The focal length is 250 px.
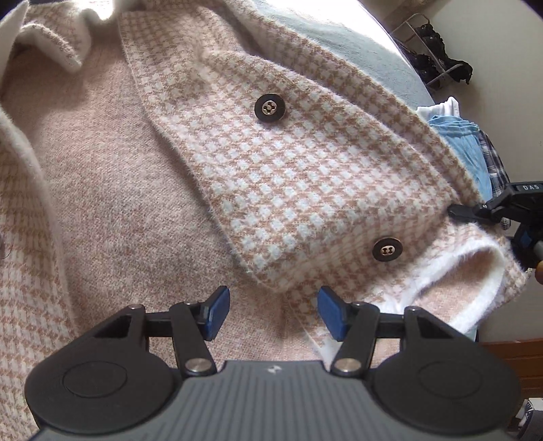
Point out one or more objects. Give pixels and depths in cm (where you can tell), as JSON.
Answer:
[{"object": "fuzzy pink-and-white houndstooth jacket", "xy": [305, 176], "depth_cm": 18.4}, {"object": "shoe rack", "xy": [431, 61]}]

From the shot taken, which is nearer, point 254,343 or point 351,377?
point 351,377

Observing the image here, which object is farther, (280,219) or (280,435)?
(280,219)

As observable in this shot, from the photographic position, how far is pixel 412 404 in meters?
0.041

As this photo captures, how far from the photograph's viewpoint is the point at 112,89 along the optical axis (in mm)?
164

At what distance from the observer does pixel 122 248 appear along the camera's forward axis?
148 mm

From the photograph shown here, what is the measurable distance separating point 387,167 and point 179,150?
0.545ft

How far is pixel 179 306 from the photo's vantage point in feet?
0.312

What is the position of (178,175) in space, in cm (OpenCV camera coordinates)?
(-7.2, -4.0, 17.8)

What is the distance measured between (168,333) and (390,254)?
18.0 centimetres

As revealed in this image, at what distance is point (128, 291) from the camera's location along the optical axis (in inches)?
5.68

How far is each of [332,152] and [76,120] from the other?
0.703 feet

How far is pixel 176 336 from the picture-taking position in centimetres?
7.3

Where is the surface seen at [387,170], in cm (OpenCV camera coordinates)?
(9.4, -4.9, 19.2)

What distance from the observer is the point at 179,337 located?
7.3cm

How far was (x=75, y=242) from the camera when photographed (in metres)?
0.131

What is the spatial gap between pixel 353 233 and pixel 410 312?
10.1 centimetres

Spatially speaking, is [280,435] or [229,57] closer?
[280,435]
